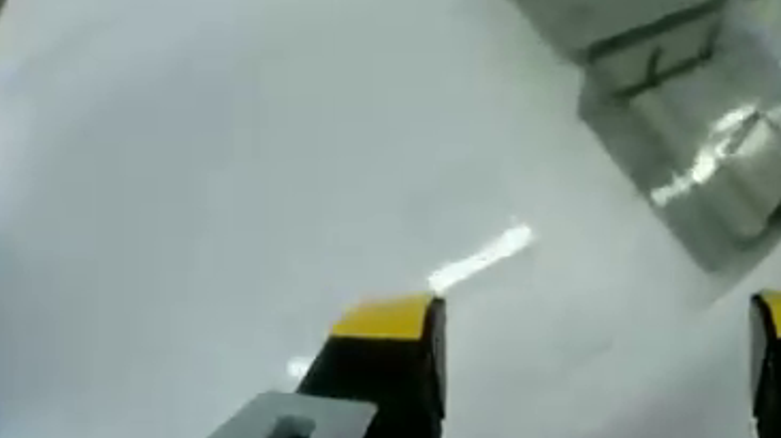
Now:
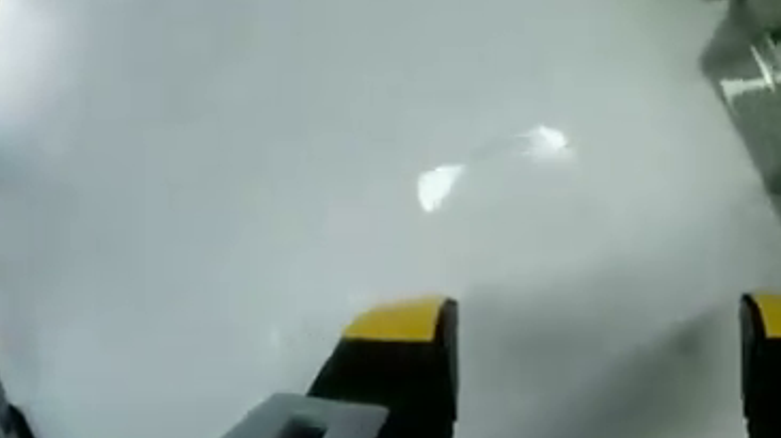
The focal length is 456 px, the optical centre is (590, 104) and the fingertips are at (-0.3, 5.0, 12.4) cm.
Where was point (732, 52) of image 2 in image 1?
[597, 103]
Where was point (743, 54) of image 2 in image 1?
[604, 103]
